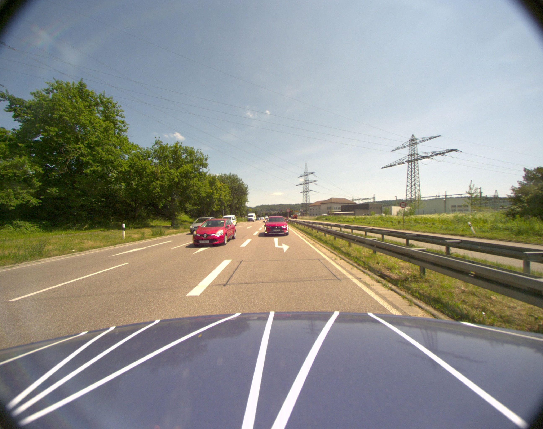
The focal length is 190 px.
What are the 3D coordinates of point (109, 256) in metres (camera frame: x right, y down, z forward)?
(-7.69, 1.85, 8.96)

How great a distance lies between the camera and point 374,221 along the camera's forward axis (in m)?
33.1

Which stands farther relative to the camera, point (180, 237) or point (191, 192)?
point (191, 192)

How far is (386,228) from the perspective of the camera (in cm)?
2563

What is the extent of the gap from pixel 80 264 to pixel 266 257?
23.6ft

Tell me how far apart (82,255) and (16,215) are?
1530cm

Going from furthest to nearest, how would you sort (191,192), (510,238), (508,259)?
(191,192) → (510,238) → (508,259)

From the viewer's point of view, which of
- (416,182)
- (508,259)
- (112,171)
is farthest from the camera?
(416,182)

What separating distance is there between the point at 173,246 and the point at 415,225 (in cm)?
2698

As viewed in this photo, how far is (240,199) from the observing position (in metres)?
64.4

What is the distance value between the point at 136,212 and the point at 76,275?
26916mm

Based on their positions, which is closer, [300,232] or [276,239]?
[276,239]

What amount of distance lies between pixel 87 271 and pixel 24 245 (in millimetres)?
6044

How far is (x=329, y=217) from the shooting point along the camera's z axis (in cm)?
6175

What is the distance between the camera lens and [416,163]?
51.9 meters

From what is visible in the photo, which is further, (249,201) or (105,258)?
(249,201)

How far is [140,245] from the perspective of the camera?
12344 millimetres

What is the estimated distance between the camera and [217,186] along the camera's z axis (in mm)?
32666

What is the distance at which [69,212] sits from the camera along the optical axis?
1789cm

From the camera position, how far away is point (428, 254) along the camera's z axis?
277 inches

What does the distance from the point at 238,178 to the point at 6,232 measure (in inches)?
1681

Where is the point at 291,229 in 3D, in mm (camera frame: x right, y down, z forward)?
(2002, 1402, 20156)

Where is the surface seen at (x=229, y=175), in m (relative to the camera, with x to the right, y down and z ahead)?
(-12.04, -11.70, 53.60)
